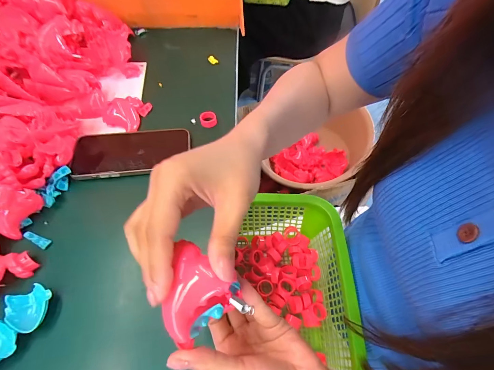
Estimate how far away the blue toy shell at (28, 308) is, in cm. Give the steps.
Edge pixels: (33, 284), (33, 331)
True size: about 4.7 cm
Apparent size = 331 - 284 = 47 px
Focal length: about 260 px
Distance from the camera = focal length * true size / apparent size = 260 * 4.7 / 47 = 26.0 cm
